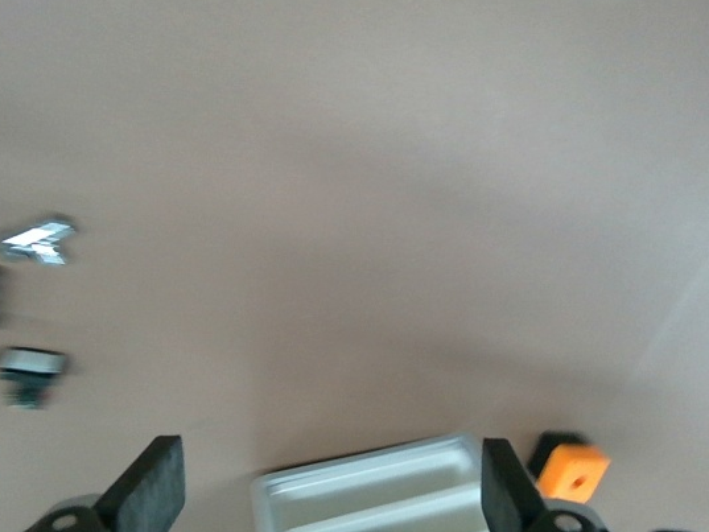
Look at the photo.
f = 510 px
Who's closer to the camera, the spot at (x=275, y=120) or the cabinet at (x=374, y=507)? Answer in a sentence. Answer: The spot at (x=275, y=120) is closer.
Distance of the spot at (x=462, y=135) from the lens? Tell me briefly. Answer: Maybe 52.4 cm.
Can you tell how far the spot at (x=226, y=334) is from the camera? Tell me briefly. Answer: Maybe 54.3 cm.
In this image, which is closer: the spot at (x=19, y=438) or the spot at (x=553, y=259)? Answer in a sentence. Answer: The nearer one is the spot at (x=19, y=438).
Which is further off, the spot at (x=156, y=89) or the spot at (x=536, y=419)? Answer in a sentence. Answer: The farther one is the spot at (x=536, y=419).
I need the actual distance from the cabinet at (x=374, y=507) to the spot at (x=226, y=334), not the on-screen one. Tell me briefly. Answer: Straight line: 27.1 cm.
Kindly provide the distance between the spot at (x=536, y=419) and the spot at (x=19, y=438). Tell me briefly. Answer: About 64.2 cm apart.
